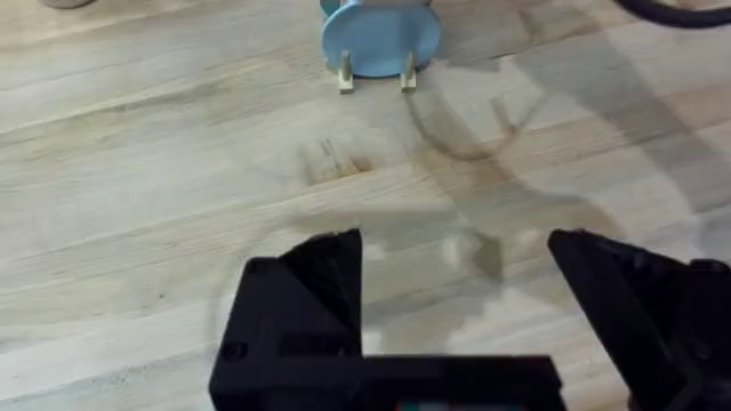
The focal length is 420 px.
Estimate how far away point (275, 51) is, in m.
0.463
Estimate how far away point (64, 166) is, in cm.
44.8
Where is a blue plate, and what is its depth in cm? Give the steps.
Pixel: (382, 32)
Edge pixels: (322, 39), (439, 41)
Size in the image = sqrt((439 - 322)**2 + (41 - 39)**2) = 117 px
True size ~ 11.2 cm
Distance from the camera = focal length * true size / size in the image = 420 * 11.2 / 117 = 40.2 cm
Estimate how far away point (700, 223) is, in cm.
45.7
